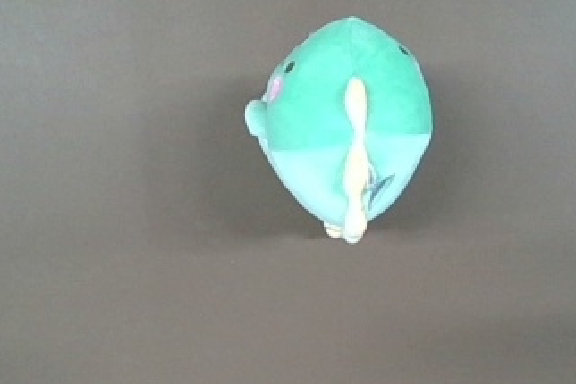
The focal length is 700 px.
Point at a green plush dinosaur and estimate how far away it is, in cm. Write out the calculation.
Location: (338, 122)
Opposite edges: (286, 185), (414, 57)
Span in pixels = √((414 − 286)² + (185 − 57)²) = 181 px
Real span ≈ 11.0 cm
Distance = focal length × real span / span in pixels = 700 × 11.0 / 181 = 42.5 cm
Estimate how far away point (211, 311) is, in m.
0.599
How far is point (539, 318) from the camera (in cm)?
59.1
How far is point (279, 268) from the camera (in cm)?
59.1
